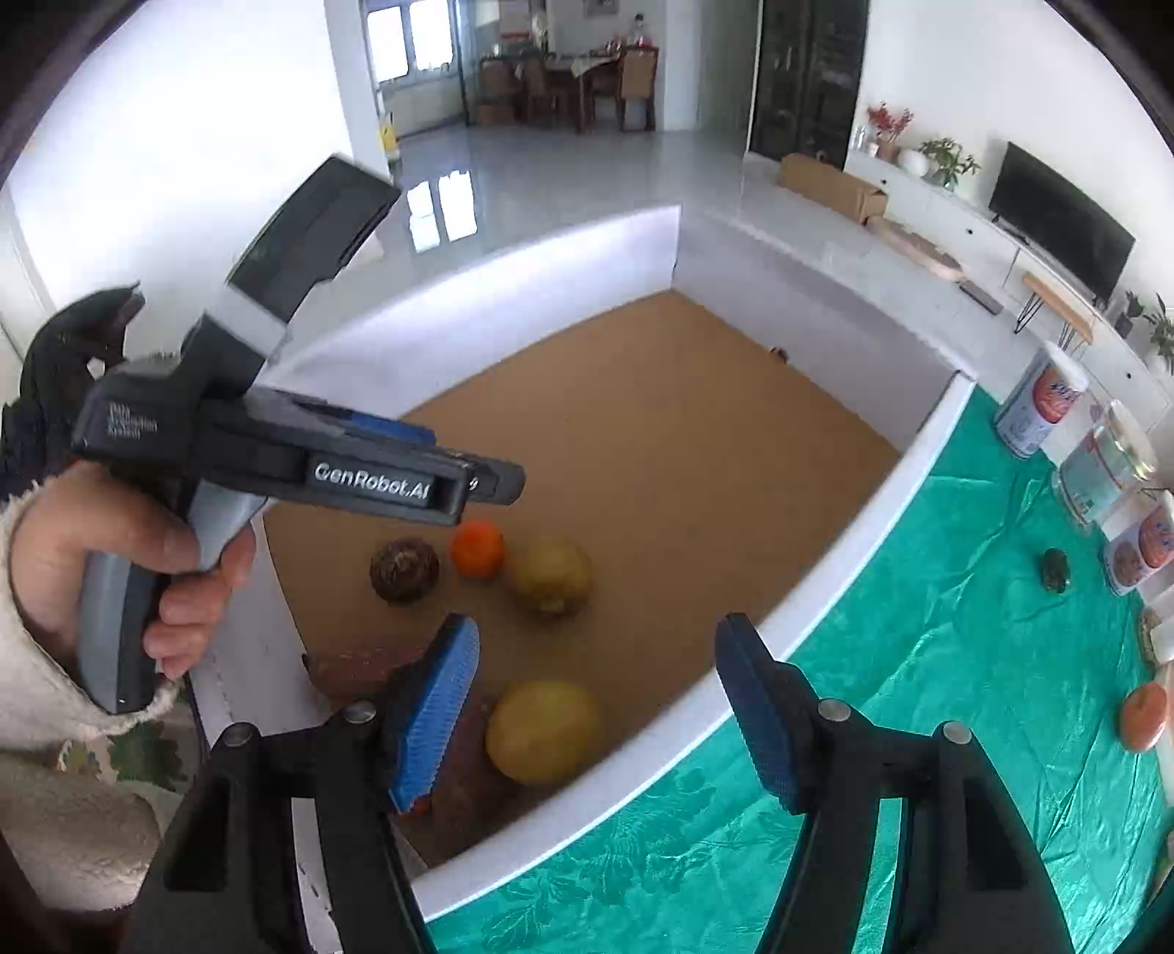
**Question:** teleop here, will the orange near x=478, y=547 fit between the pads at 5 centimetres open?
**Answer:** yes

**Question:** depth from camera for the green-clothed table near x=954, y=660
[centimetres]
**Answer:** 21.4 centimetres

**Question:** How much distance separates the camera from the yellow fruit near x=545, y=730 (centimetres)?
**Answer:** 17.3 centimetres

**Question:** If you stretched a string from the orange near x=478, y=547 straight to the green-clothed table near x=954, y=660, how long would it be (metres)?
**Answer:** 0.313 metres

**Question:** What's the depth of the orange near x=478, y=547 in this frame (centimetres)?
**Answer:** 24.1 centimetres

